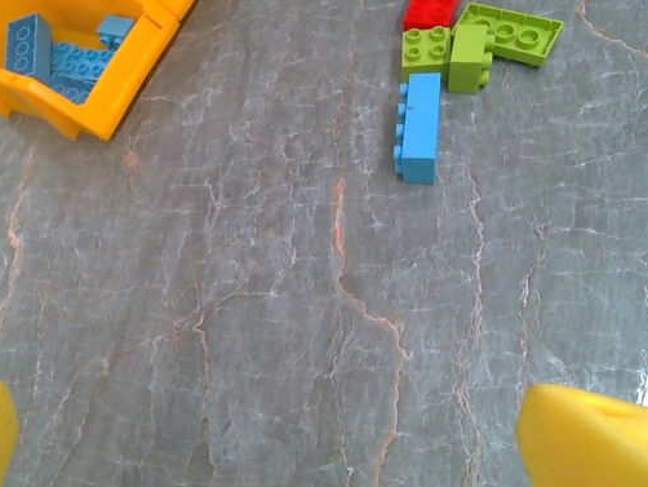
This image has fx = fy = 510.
If the wrist rolled 180 degrees so the camera is upside down, would the blue lego located at (x=27, y=32) show up to the left or right of the red lego located at (x=435, y=0)?
Answer:
right
Which side of the red lego located at (x=435, y=0) would you tap to send it away from the middle of the picture, right or left?
Answer:
left
To centre the blue lego located at (x=27, y=32), which direction would be productive to pan, right or left?
Answer:
left
